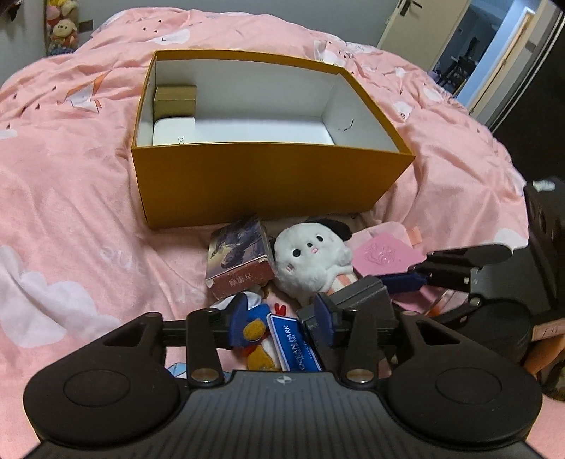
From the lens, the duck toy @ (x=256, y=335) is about 183 mm away.
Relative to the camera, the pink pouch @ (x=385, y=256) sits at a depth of 262 mm.
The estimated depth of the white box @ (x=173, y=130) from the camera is 301 mm.
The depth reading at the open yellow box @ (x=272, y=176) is 238 mm.
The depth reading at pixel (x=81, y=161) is 229 mm.
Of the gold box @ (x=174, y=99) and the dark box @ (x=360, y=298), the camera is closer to the dark box.
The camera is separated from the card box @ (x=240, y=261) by 211 mm.
